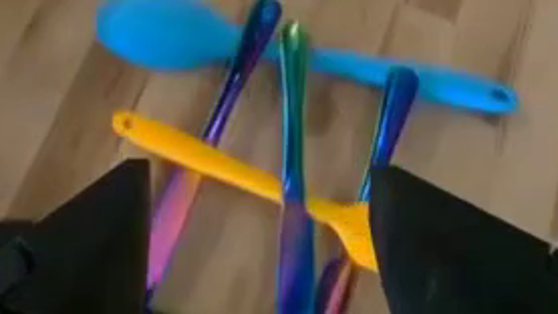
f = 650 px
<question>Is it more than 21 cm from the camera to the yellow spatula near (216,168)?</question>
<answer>yep</answer>
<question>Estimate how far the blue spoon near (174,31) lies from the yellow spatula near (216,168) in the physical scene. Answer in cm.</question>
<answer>10.0</answer>
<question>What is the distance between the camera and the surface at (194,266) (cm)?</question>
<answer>38.3</answer>
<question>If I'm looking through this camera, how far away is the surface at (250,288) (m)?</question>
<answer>0.386</answer>
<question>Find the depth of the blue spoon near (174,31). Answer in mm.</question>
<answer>413</answer>
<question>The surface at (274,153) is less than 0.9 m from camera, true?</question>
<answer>yep</answer>
